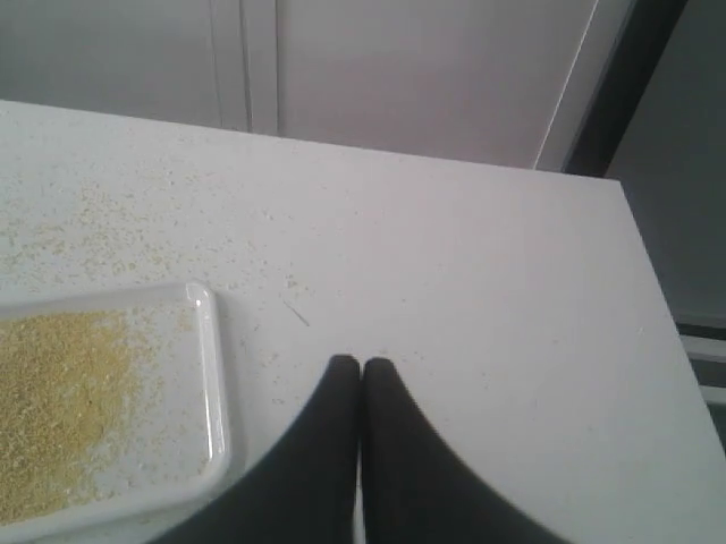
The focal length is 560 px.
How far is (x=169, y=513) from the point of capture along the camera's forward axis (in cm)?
37.0

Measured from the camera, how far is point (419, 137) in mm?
1067

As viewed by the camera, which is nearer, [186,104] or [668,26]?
[668,26]

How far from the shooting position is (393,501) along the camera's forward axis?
6.7 cm

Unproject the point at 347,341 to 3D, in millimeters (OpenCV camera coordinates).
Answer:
(-11, 78, 475)

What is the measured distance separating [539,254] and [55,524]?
46.1 centimetres

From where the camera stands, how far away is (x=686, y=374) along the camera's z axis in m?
0.48

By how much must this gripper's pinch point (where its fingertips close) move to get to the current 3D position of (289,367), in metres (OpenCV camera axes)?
(-0.057, 0.064, 0.333)

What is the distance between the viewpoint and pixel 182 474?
1.262 ft

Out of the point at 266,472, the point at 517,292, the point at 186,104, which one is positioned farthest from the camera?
the point at 186,104

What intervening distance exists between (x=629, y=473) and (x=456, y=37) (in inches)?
28.72

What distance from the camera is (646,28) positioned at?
86.1 centimetres

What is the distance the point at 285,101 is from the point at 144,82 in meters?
0.25

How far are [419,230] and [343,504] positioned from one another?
51.9 cm

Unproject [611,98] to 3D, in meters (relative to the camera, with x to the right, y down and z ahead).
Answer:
(0.424, -0.257, 0.952)

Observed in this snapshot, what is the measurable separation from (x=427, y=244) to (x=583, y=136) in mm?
602

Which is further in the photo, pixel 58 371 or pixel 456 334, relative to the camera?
pixel 456 334

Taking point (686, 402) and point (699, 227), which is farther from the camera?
point (699, 227)

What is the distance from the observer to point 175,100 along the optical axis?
1.03 meters

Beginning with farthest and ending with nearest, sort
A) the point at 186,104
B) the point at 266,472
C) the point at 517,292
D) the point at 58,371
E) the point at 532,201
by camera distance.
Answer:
the point at 186,104 > the point at 532,201 > the point at 517,292 > the point at 58,371 > the point at 266,472

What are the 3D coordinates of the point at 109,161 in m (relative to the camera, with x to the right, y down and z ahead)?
(-0.278, -0.098, 0.622)

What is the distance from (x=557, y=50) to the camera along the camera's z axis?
3.080 feet

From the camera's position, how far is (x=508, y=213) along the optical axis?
609mm

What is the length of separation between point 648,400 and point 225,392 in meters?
0.34

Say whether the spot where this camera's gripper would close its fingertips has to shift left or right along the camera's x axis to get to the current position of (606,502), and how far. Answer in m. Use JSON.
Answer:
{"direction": "right", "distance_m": 0.173}

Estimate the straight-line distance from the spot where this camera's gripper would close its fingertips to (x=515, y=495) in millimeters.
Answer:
328

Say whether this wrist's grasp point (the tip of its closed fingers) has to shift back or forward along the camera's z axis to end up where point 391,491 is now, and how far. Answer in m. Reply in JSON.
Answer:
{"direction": "back", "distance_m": 0.050}
